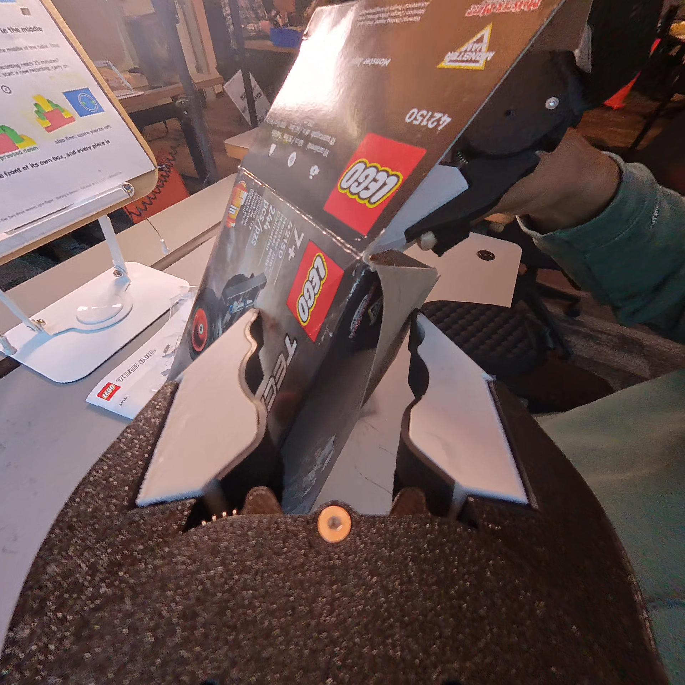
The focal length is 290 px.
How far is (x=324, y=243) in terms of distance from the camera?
11.6 centimetres

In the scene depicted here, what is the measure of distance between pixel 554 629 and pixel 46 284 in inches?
28.01

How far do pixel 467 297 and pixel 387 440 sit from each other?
295 millimetres

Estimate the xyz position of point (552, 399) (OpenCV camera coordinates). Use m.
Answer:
(0.327, 0.089, 0.447)

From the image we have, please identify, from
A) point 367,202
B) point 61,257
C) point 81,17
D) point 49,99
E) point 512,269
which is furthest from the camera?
point 61,257

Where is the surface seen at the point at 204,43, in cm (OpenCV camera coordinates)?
(-175.1, -380.8, 365.8)

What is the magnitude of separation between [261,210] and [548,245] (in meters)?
0.251

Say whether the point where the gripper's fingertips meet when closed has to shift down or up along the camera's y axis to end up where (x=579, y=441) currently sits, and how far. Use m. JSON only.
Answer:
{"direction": "down", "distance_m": 0.108}

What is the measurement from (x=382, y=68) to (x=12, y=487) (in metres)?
0.473

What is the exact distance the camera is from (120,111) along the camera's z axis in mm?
366

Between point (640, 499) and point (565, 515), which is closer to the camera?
point (565, 515)

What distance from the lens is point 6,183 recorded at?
0.292m

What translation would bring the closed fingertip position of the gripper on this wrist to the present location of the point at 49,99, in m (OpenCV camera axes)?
(-0.320, -0.251, 0.161)

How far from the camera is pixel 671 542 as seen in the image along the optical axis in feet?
0.591

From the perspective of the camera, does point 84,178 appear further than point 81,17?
No

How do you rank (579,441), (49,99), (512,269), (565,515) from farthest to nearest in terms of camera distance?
(512,269), (49,99), (579,441), (565,515)

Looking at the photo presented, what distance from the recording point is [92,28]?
135.7cm

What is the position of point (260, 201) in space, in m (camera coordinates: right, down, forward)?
(-0.046, -0.079, 0.161)

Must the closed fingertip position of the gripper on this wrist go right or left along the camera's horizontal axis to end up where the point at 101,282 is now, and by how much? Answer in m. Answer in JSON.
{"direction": "left", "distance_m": 0.409}

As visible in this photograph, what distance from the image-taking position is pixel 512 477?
0.210 feet

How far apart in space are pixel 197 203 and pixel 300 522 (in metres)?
0.806

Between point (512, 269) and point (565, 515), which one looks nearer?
point (565, 515)

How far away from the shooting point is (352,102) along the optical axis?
12.2 centimetres

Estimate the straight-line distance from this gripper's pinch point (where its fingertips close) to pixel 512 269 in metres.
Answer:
0.523

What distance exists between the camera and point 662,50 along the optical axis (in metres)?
3.800

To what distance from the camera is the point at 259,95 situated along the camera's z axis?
2.836m

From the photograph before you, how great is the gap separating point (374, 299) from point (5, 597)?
39.7 cm
